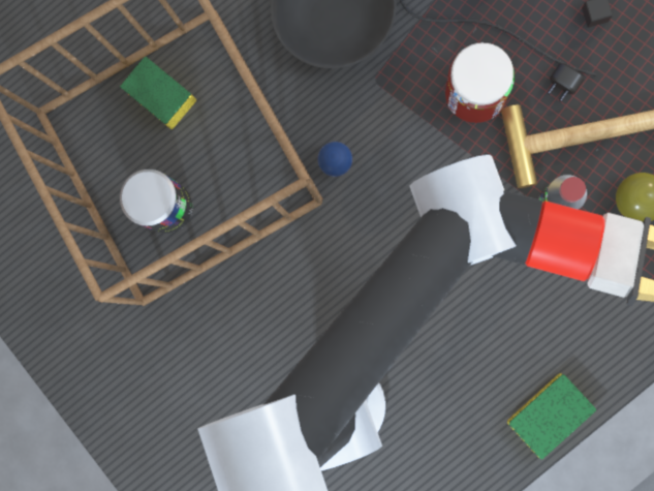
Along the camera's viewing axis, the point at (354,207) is 1.33 meters out.
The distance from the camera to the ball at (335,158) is 1.29 meters.
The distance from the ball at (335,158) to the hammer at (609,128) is 0.37 meters.
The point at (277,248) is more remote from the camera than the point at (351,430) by 0.28 meters.
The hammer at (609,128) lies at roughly 1.29 meters from the camera.
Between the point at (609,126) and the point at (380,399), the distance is 0.48 meters.
